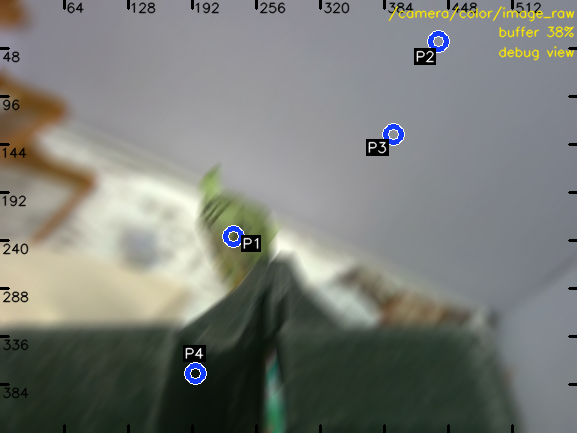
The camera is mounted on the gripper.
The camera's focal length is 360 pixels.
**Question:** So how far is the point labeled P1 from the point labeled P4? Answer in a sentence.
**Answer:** A straight line from the point labeled P1 to the point labeled P4 would be 13.8 centimetres long.

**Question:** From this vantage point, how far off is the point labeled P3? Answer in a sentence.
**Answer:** From where the picture was taken, the point labeled P3 is about 60.9 centimetres away.

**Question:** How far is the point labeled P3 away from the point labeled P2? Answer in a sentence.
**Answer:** The point labeled P3 and the point labeled P2 are 15.5 centimetres apart.

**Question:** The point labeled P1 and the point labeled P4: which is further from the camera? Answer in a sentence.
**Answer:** Between the point labeled P1 and the point labeled P4, the one lying at greater depth is the point labeled P1.

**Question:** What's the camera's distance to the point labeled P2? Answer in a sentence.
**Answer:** The z-distance from the camera to the point labeled P2 is 50.7 centimetres.

